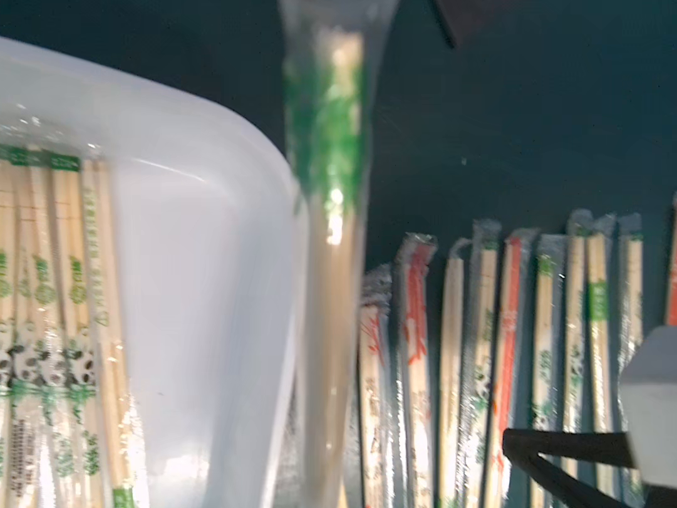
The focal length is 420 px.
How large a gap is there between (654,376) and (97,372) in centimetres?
22.0

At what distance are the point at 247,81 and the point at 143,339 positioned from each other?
13.1 centimetres

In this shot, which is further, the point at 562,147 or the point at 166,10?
the point at 562,147

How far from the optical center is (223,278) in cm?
21.6

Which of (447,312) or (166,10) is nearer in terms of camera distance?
(166,10)

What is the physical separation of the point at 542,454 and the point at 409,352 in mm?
84

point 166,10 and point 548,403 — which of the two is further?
point 548,403

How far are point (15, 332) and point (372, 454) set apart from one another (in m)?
0.205

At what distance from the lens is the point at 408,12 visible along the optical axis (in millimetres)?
238

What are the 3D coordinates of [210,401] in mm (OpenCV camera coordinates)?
(-70, 76, 220)

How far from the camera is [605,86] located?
28.8 cm

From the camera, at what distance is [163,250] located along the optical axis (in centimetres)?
20.5

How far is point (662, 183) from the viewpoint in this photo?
1.033ft

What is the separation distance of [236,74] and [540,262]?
0.216m

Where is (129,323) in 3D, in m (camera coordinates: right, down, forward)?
(-0.105, 0.033, 0.203)

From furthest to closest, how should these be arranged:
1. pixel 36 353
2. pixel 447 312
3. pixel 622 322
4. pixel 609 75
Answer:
1. pixel 622 322
2. pixel 609 75
3. pixel 447 312
4. pixel 36 353

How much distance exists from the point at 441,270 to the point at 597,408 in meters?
0.175

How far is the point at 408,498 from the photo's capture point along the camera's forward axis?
0.272 m

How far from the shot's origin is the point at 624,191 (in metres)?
0.304

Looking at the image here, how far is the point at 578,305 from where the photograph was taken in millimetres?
299

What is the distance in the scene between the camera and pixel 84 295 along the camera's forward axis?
194mm

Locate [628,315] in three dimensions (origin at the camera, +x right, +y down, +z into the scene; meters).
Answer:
(0.211, 0.044, 0.319)

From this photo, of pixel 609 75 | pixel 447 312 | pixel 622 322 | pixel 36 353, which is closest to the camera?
pixel 36 353
